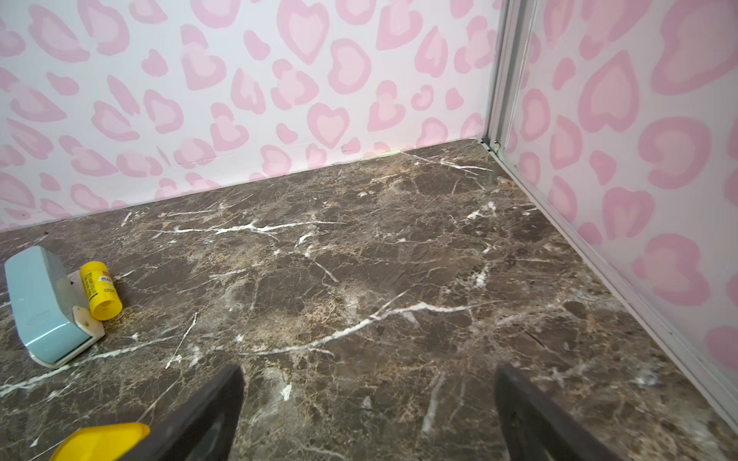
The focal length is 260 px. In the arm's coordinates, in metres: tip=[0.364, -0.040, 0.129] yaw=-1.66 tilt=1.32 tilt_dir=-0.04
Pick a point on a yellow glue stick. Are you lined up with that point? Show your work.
Yellow glue stick: at (106, 306)
Going straight down, the gripper lands at: (399, 456)
Error right in the image ≈ -0.318 m
Error up in the image ≈ 0.126 m
Image right, in the arm's axes = (cos(yaw), sin(yaw)) = (cos(-1.66), sin(-1.66)) = (-0.089, -0.996)
Image up, in the arm's axes = (-sin(yaw), cos(yaw)) = (0.996, -0.089)
Move = error right × image right + error up × image up = -0.318 × (-0.089, -0.996) + 0.126 × (0.996, -0.089) = (0.154, 0.306) m
New position = tip + move = (0.364, -0.040) + (0.154, 0.306) = (0.518, 0.266) m
Distance to move = √(0.154² + 0.306²) = 0.343 m
Lined up (within 0.02 m)? 0.343 ≥ 0.02, so no
